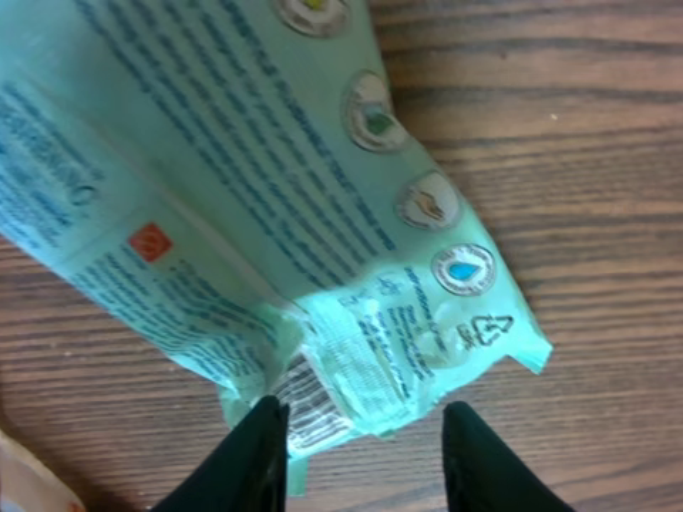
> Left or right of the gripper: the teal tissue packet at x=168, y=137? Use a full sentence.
For alignment with the teal tissue packet at x=168, y=137, the direction of travel is left.
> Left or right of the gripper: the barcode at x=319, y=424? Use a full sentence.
For alignment with the barcode at x=319, y=424, the direction of travel is left.
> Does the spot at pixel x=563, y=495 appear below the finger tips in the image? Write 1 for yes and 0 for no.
1.
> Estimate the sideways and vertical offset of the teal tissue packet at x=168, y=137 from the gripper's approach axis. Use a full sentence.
The alignment correction needed for the teal tissue packet at x=168, y=137 in the gripper's own frame is 1.5 in to the left and 2.2 in up.
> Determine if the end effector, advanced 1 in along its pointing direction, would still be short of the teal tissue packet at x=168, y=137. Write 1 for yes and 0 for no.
0
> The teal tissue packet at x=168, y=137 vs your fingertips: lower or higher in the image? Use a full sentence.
In the image, the teal tissue packet at x=168, y=137 appears higher than the fingertips.
